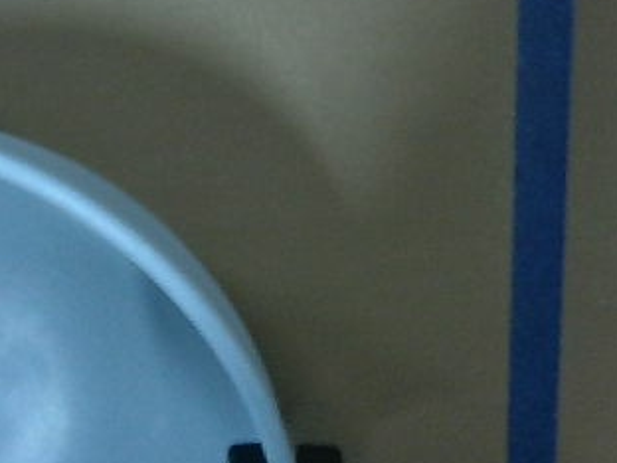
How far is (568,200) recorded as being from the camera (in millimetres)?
185

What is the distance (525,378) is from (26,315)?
0.341 feet

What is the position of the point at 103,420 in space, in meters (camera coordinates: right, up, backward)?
(-0.043, -0.040, -0.194)

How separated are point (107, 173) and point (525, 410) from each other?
0.100 metres

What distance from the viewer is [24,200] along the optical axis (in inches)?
6.73

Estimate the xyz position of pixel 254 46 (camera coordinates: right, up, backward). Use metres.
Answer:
(-0.010, 0.036, -0.174)

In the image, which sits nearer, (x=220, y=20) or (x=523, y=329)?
(x=220, y=20)

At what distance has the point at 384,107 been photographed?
0.586 ft

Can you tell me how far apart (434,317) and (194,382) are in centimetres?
5.1

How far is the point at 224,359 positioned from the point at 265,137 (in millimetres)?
49

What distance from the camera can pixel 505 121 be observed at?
0.590ft

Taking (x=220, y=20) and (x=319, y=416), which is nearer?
(x=220, y=20)

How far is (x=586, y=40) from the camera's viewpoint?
0.175 metres

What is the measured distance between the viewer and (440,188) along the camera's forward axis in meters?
0.184

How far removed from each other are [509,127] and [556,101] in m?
0.010

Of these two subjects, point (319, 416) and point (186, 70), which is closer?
point (186, 70)

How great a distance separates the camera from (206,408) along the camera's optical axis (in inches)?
7.18

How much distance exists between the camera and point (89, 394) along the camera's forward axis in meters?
0.193

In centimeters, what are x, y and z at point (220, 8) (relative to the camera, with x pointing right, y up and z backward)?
(-1.7, 4.3, -17.2)

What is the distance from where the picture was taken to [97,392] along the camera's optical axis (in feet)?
0.631
